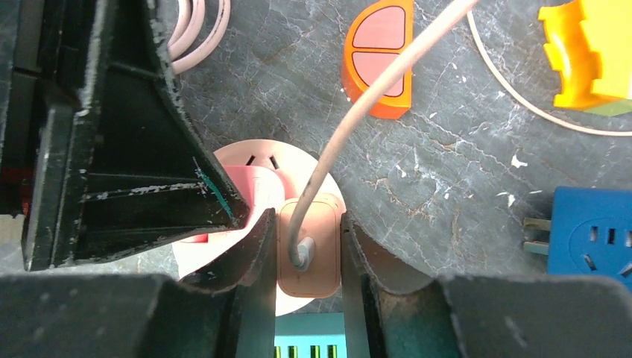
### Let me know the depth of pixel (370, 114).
21 centimeters.

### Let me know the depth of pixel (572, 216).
17 centimeters.

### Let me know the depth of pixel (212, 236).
17 centimeters.

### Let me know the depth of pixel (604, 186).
21 centimeters.

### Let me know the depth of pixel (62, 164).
8 centimeters.

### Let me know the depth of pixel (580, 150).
21 centimeters.

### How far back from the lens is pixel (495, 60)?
21 centimeters.

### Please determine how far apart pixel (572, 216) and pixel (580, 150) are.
7 centimeters.

